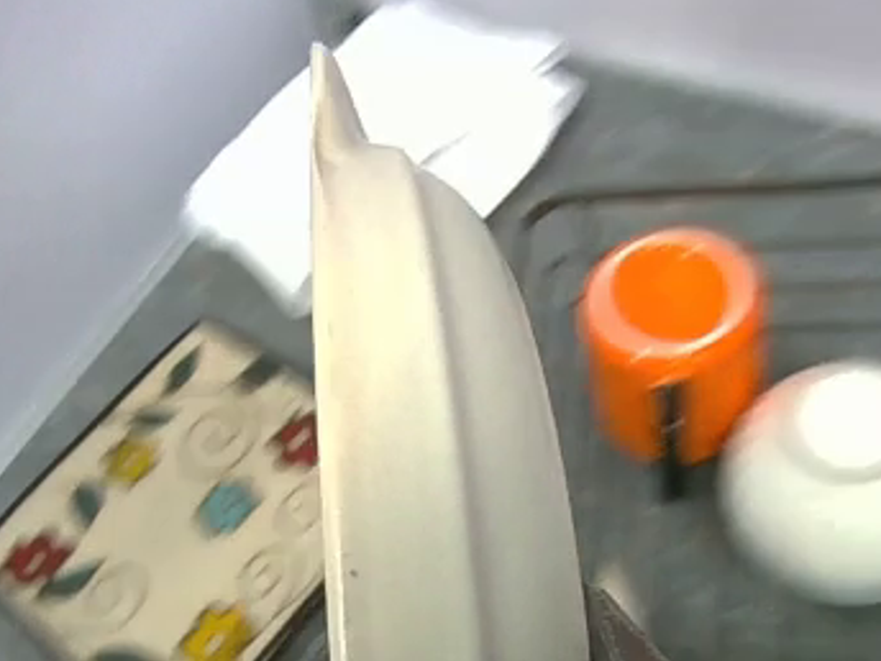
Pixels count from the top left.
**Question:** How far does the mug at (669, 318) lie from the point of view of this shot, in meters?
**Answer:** About 0.458m from the camera.

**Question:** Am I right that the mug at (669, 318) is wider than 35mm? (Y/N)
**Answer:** Y

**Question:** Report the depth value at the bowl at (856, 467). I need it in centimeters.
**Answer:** It's roughly 42.4cm from the lens.

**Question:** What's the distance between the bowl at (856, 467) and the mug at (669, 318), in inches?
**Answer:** That's roughly 4.2in.

